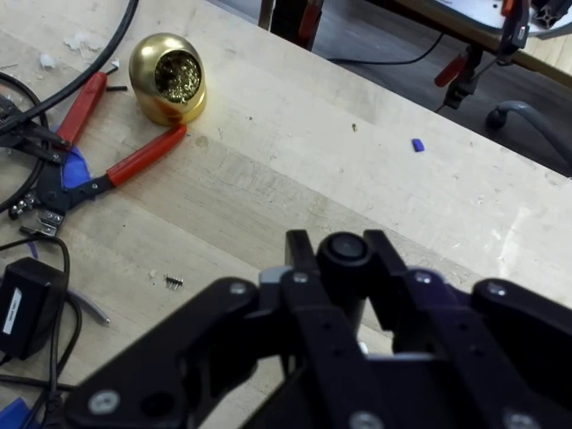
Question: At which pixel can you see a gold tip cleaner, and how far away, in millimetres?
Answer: column 169, row 77, 377 millimetres

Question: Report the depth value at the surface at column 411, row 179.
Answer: The surface at column 411, row 179 sits about 437 millimetres away.

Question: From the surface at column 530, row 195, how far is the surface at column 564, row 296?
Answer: ~100 millimetres

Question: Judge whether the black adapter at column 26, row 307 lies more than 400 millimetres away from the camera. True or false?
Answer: False.

